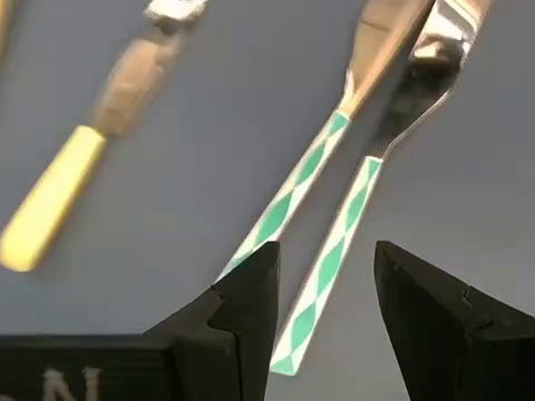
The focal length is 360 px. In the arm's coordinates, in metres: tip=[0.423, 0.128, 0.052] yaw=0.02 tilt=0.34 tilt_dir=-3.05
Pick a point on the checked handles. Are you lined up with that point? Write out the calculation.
Checked handles: at (331, 258)
Going straight down, the gripper lands at: (363, 206)
Error right in the picture ≈ -0.012 m
Error up in the picture ≈ -0.026 m
Picture right, in the arm's axes = (cos(yaw), sin(yaw)) = (cos(0.02), sin(0.02)) = (1.000, 0.020)
Picture up, in the arm's axes = (-sin(yaw), cos(yaw)) = (-0.020, 1.000)
Move = error right × picture right + error up × picture up = -0.012 × (1.000, 0.020) + (-0.026) × (-0.020, 1.000) = (-0.011, -0.026) m
Goal = tip + move = (0.423, 0.128) + (-0.011, -0.026) = (0.412, 0.102) m
Distance to move = √((-0.011)² + (-0.026)²) = 0.028 m
Lined up (within 0.02 m)? 0.028 ≥ 0.02, so no
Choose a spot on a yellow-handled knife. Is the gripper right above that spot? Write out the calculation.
Yellow-handled knife: at (52, 212)
Going straight down, the gripper lands at: (363, 206)
Error right in the picture ≈ -0.154 m
Error up in the picture ≈ -0.018 m
Picture right, in the arm's axes = (cos(yaw), sin(yaw)) = (cos(0.02), sin(0.02)) = (1.000, 0.020)
Picture up, in the arm's axes = (-sin(yaw), cos(yaw)) = (-0.020, 1.000)
Move = error right × picture right + error up × picture up = -0.154 × (1.000, 0.020) + (-0.018) × (-0.020, 1.000) = (-0.154, -0.021) m
Goal = tip + move = (0.423, 0.128) + (-0.154, -0.021) = (0.269, 0.107) m
Distance to move = √((-0.154)² + (-0.021)²) = 0.155 m
Lined up (within 0.02 m)? 0.155 ≥ 0.02, so no
